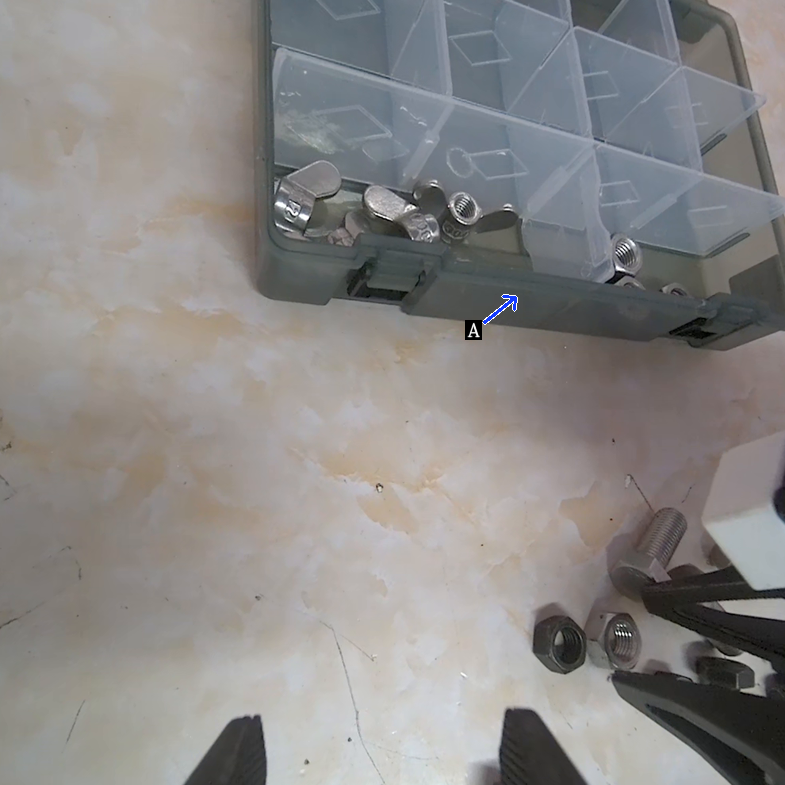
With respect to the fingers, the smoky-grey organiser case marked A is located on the right.
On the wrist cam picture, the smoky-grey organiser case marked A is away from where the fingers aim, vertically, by 36 mm up.
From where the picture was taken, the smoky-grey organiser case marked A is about 237 mm away.
